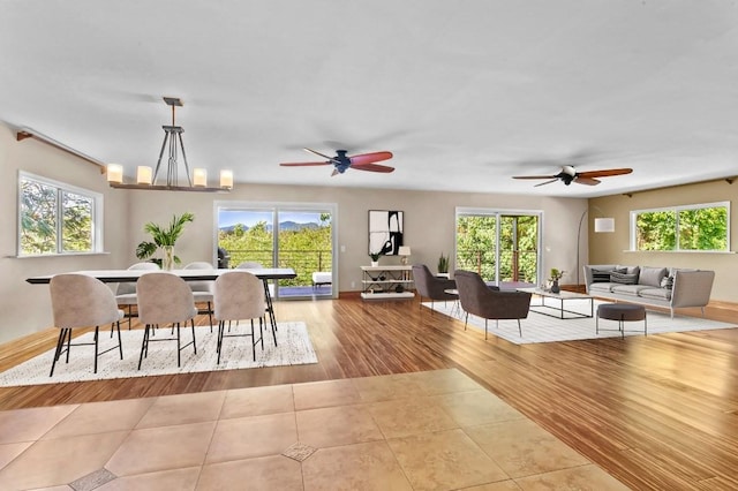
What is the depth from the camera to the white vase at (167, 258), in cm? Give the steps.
Opposite edges: (168, 245), (168, 271)
Physical span parallel to the image plane ≈ 33.0 cm
Apparent span = 271 − 245 = 26 px
Focal length ≈ 370 px
Distance from the camera = focal length × physical span ÷ apparent span = 370 × 33.0 ÷ 26 = 469.6 cm
